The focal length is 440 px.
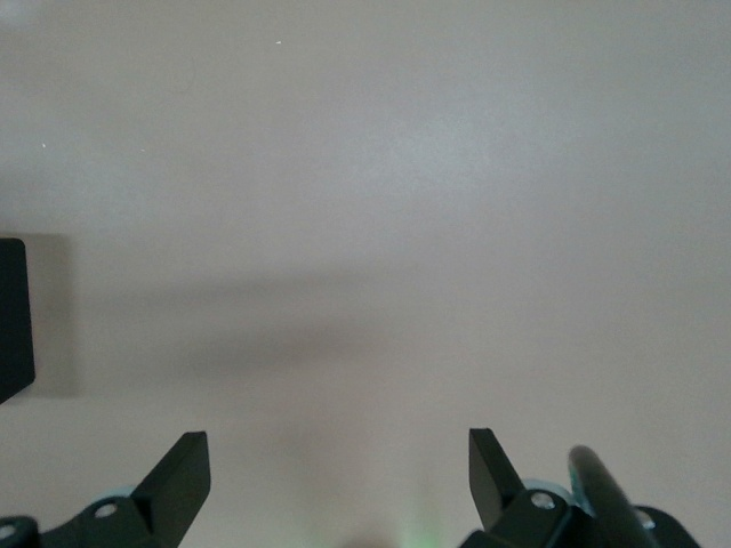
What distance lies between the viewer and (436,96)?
606 millimetres

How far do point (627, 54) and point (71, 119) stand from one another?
2.537ft

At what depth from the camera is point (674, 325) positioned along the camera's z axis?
2.129 ft

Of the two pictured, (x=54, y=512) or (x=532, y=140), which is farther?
(x=54, y=512)

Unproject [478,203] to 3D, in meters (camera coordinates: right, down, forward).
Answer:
(0.155, -0.102, 0.626)

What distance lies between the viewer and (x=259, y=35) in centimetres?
59.6

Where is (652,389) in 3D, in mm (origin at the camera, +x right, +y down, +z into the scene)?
(431, 173, 663)

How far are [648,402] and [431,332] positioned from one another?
35.1cm

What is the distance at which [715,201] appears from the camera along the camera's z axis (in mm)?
622

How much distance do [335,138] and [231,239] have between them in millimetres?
206

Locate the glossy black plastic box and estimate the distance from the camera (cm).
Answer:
(13, 321), 61.5 cm

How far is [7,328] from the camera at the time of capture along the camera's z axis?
1.982 ft

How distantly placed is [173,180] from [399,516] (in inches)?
24.26

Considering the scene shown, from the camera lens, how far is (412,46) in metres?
0.596

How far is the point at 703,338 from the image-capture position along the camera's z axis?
2.136ft

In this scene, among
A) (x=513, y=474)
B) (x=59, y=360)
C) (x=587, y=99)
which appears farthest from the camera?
(x=59, y=360)

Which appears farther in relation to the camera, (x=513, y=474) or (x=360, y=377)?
(x=360, y=377)

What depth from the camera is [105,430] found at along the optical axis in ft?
2.232
